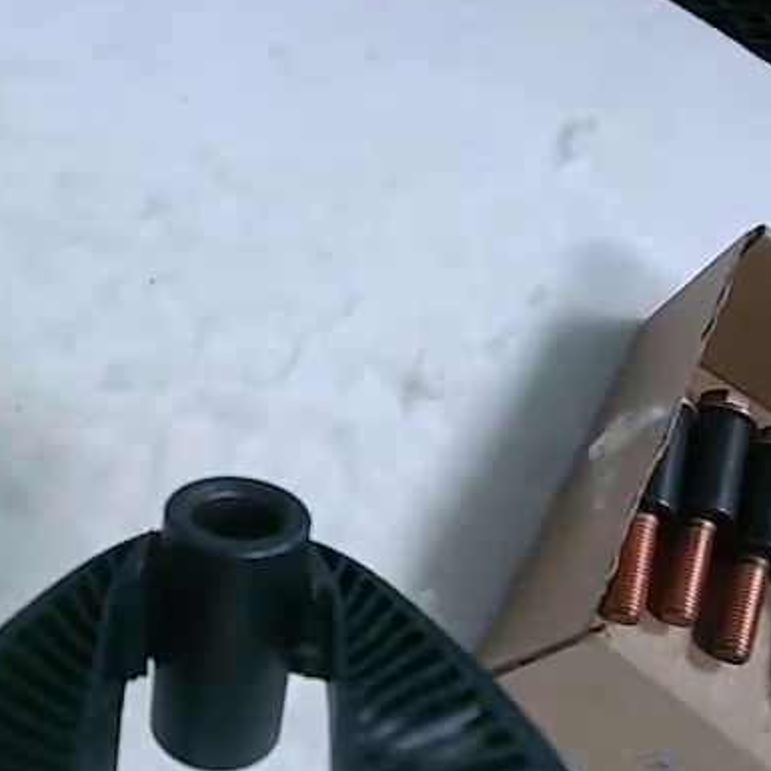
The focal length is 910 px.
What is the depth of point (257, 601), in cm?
11.9
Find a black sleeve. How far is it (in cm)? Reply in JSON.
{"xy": [229, 629], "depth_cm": 12.0}
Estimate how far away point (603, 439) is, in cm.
24.8
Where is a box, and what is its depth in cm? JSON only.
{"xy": [569, 567], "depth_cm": 20.9}
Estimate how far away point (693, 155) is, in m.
0.340
